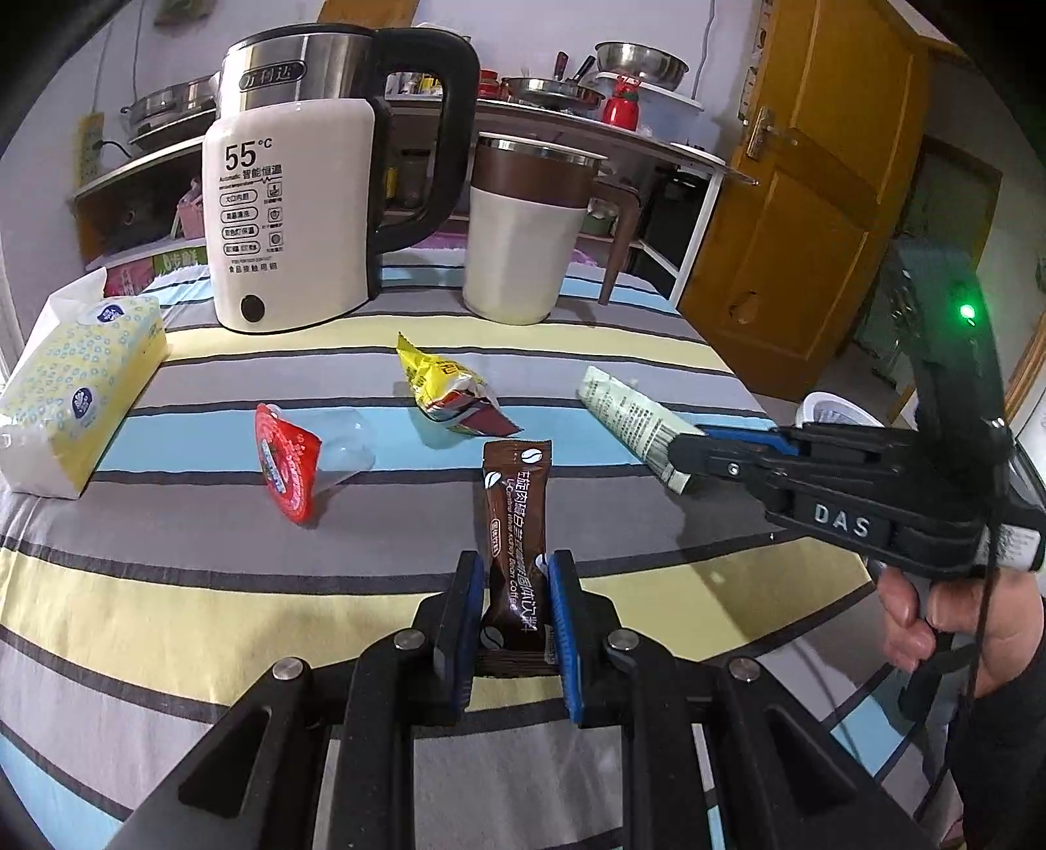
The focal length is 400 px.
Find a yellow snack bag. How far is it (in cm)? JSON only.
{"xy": [445, 393], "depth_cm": 16.6}
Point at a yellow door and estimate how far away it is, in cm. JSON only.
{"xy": [818, 197], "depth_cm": 79.4}
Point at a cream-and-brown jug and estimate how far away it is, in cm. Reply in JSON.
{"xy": [523, 236], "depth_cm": 23.3}
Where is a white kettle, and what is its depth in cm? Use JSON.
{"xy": [295, 216], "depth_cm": 18.8}
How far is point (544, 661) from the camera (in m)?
0.101
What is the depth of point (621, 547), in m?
0.165
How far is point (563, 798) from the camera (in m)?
0.091
